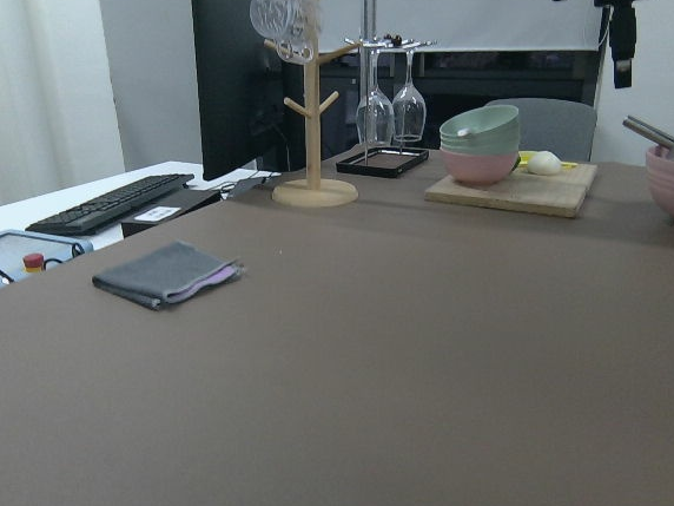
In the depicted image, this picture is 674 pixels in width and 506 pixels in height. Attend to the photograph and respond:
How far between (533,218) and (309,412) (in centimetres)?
60.8

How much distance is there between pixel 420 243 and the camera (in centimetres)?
81.4

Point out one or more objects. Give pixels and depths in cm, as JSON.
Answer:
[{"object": "folded grey cloth", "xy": [165, 274], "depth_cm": 69.1}]

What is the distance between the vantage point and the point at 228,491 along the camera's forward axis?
36.7 centimetres

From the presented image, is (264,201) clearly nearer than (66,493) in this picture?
No

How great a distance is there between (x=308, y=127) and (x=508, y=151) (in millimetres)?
369

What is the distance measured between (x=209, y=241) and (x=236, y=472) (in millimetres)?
508

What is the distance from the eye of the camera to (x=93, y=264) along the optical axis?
747 mm

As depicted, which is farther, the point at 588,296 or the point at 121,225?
the point at 121,225

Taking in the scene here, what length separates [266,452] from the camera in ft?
1.320

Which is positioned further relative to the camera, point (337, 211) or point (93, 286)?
point (337, 211)

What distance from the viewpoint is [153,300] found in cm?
62.9

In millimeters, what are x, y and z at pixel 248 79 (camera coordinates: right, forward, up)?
(-158, 978, 308)

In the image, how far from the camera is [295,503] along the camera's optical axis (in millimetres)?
356

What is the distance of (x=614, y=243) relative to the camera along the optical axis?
79.1 cm

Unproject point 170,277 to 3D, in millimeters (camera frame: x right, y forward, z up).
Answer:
(-207, 682, -31)

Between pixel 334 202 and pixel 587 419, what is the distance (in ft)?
2.180

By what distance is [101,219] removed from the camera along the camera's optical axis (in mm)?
1115
